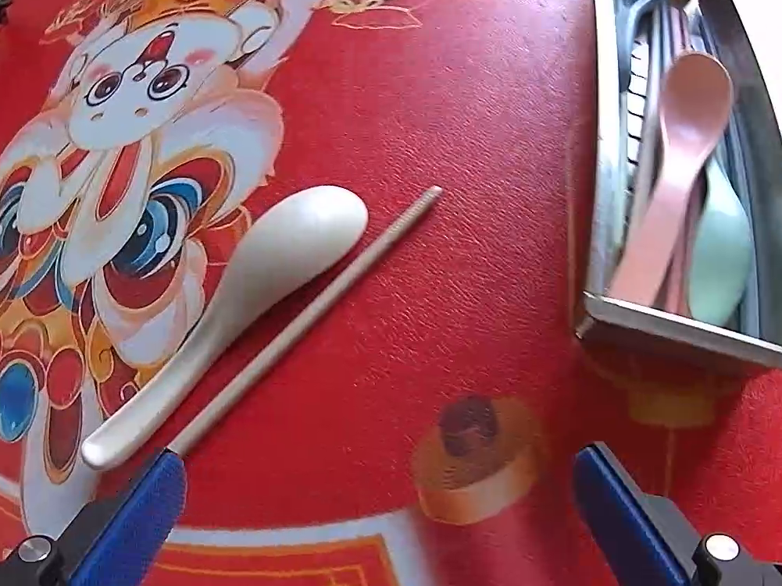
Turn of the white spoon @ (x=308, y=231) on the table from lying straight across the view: 45 degrees
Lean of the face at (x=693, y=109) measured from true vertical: 77 degrees
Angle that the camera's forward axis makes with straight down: 22 degrees
